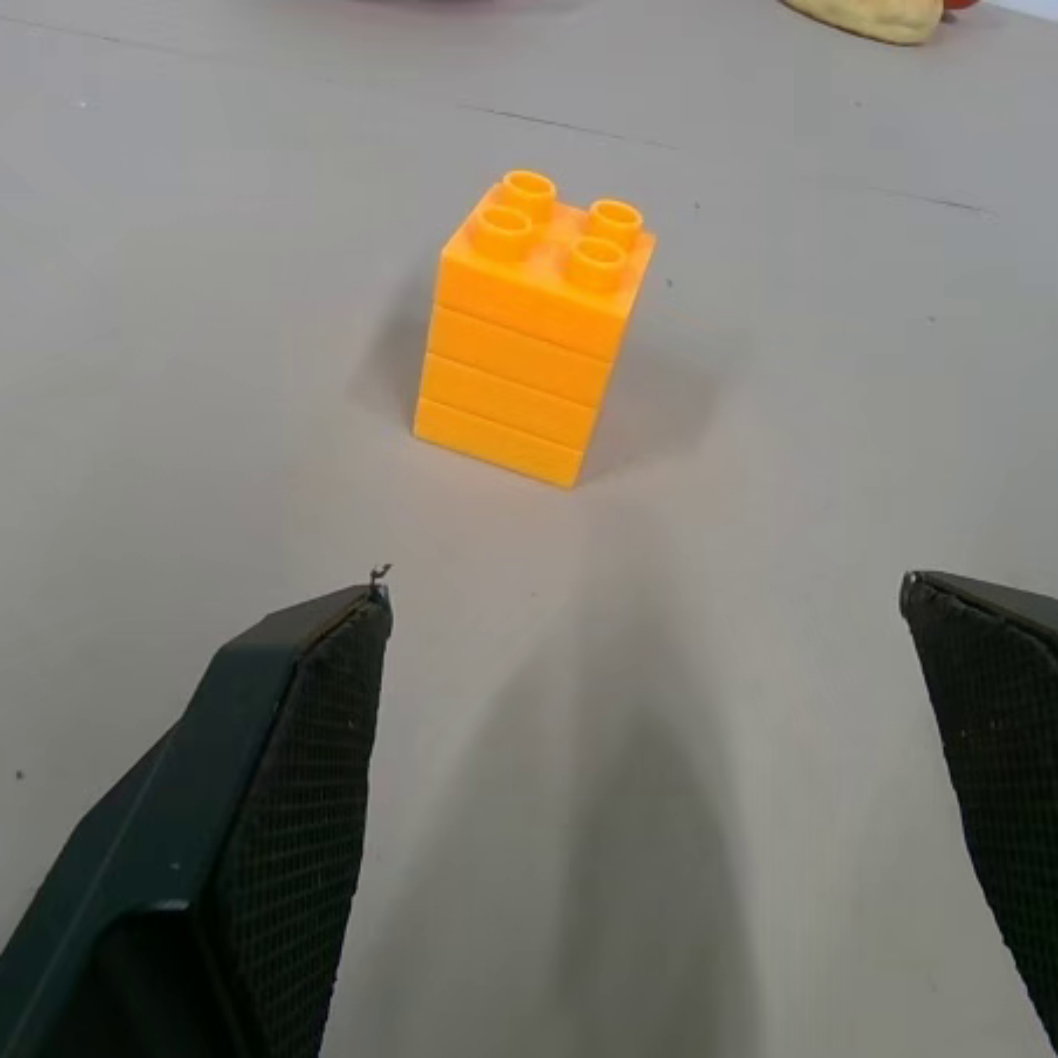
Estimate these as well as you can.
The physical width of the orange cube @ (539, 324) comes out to 1.3 inches.
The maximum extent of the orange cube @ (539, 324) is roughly 1.9 inches.
